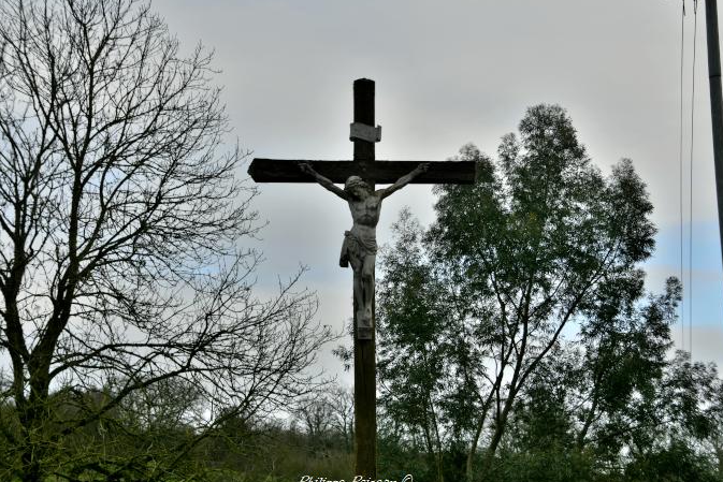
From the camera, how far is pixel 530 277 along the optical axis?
20.4 metres

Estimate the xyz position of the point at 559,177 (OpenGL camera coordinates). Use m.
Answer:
(4.88, 1.56, -21.48)

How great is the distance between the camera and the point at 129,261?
9858 mm

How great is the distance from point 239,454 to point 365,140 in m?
4.12

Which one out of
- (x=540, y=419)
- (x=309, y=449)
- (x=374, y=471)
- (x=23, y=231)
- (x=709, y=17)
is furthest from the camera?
(x=540, y=419)

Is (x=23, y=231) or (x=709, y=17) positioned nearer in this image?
(x=709, y=17)

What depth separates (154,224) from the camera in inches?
392

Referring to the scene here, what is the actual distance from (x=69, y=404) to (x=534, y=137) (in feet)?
51.1

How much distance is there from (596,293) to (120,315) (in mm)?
14255

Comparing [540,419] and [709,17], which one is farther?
[540,419]

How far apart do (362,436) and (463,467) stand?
48.2 feet

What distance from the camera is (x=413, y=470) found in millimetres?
19358

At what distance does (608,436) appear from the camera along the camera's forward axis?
798 inches

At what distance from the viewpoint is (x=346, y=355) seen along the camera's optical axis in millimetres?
20626

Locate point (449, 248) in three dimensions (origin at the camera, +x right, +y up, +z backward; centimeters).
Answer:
(209, -18, -2061)

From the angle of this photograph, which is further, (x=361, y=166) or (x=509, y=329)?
(x=509, y=329)

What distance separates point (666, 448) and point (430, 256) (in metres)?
6.98

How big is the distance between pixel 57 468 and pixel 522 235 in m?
13.3

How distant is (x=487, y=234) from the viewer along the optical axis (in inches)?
796

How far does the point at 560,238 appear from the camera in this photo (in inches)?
799

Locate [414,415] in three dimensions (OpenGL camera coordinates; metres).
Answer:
(1.17, -3.88, -19.26)

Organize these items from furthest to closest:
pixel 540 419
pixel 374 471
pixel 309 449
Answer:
pixel 540 419 → pixel 309 449 → pixel 374 471

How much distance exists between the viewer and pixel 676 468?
773 inches
